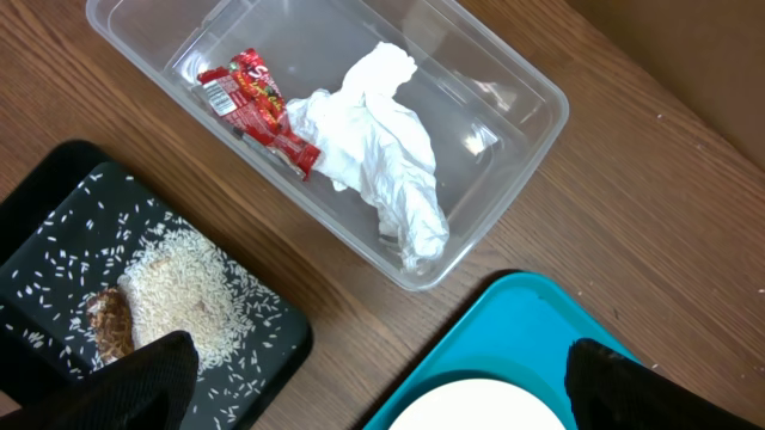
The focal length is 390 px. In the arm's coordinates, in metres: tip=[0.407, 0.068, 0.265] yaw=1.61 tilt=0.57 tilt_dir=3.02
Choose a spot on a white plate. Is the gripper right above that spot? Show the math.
White plate: at (471, 404)
Going straight down, the gripper lands at: (353, 283)
Offset right in the picture ≈ 0.111 m
Offset up in the picture ≈ -0.110 m
Picture right, in the arm's axes = (cos(yaw), sin(yaw)) = (cos(1.61), sin(1.61)) = (-0.039, 0.999)
Picture up, in the arm's axes = (-sin(yaw), cos(yaw)) = (-0.999, -0.039)
Move = offset right · picture right + offset up · picture up = 0.111 · (-0.039, 0.999) + (-0.110) · (-0.999, -0.039) = (0.106, 0.115) m
Target = tip + move = (0.407, 0.068) + (0.106, 0.115) = (0.513, 0.183) m
Length of the move = √(0.106² + 0.115²) = 0.156 m
Lined up (within 0.02 m)? 0.156 ≥ 0.02, so no
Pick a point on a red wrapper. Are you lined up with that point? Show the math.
Red wrapper: at (245, 99)
Going straight down, the gripper lands at: (353, 283)
Offset right in the picture ≈ -0.100 m
Offset up in the picture ≈ 0.165 m
Picture right, in the arm's axes = (cos(yaw), sin(yaw)) = (cos(1.61), sin(1.61)) = (-0.039, 0.999)
Picture up, in the arm's axes = (-sin(yaw), cos(yaw)) = (-0.999, -0.039)
Move = offset right · picture right + offset up · picture up = -0.100 · (-0.039, 0.999) + 0.165 · (-0.999, -0.039) = (-0.161, -0.106) m
Target = tip + move = (0.407, 0.068) + (-0.161, -0.106) = (0.246, -0.038) m
Length of the move = √((-0.161)² + (-0.106)²) = 0.193 m
Lined up (within 0.02 m)? 0.193 ≥ 0.02, so no
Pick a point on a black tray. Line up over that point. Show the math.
Black tray: at (62, 219)
Going straight down, the gripper lands at: (353, 283)
Offset right in the picture ≈ -0.262 m
Offset up in the picture ≈ 0.057 m
Picture right, in the arm's axes = (cos(yaw), sin(yaw)) = (cos(1.61), sin(1.61)) = (-0.039, 0.999)
Picture up, in the arm's axes = (-sin(yaw), cos(yaw)) = (-0.999, -0.039)
Move = offset right · picture right + offset up · picture up = -0.262 · (-0.039, 0.999) + 0.057 · (-0.999, -0.039) = (-0.047, -0.264) m
Target = tip + move = (0.407, 0.068) + (-0.047, -0.264) = (0.360, -0.196) m
Length of the move = √((-0.047)² + (-0.264)²) = 0.268 m
Lined up before the move (within 0.02 m)? 0.268 ≥ 0.02, so no
